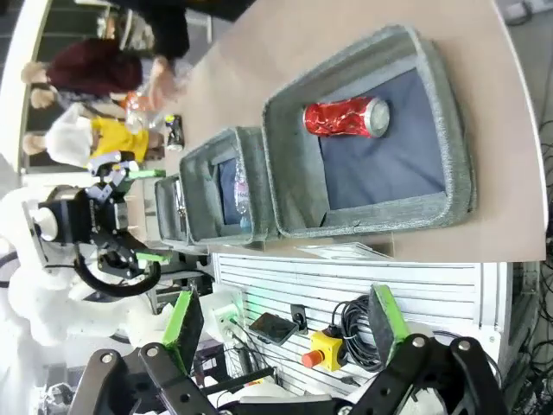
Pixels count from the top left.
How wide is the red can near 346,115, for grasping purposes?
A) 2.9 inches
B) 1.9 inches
B
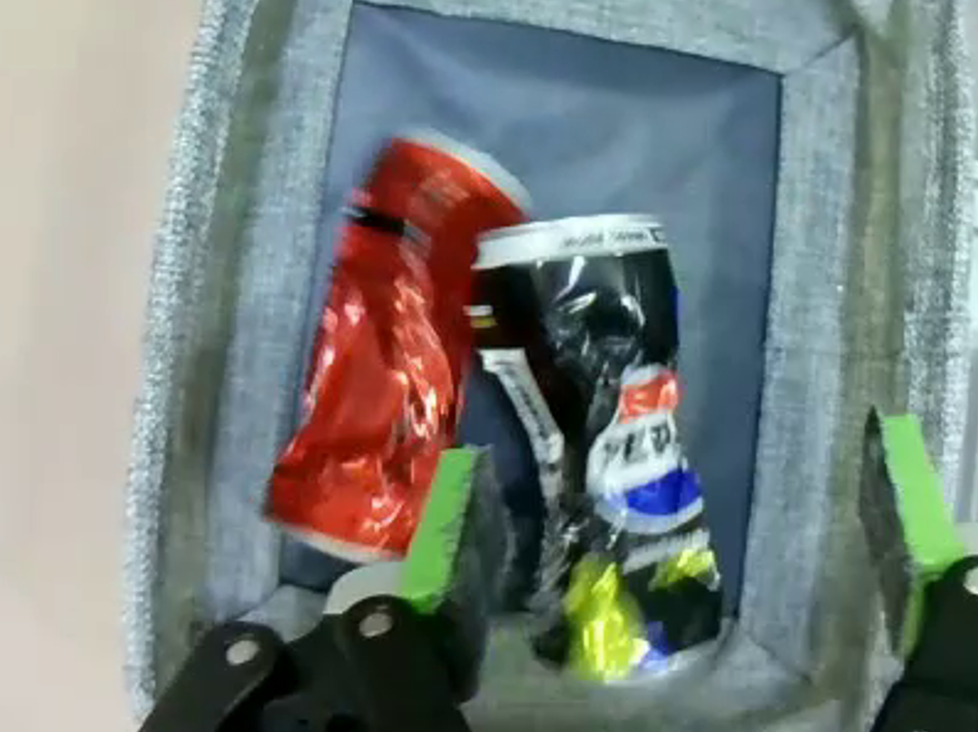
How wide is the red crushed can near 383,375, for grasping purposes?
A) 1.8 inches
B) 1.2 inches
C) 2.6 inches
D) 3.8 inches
A
